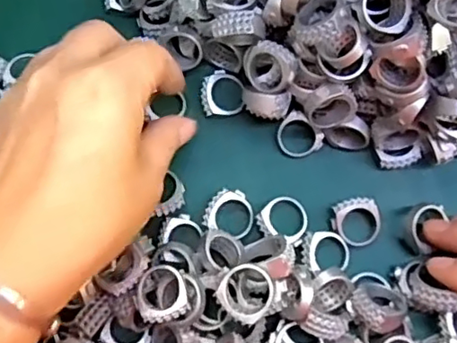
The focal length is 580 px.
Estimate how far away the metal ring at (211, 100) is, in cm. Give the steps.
Edges: (222, 70), (222, 116)
Real size ≈ 2.4 cm
Size in the image = 116 - 70 = 46 px
Depth = focal length × real size / size in the image = 580 × 2.4 / 46 = 30.3 cm
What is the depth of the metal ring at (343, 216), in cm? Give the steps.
Edges: (330, 221), (381, 221)
Real size ≈ 2.5 cm
Size in the image = 381 - 330 = 51 px
Depth = focal length × real size / size in the image = 580 × 2.5 / 51 = 28.4 cm
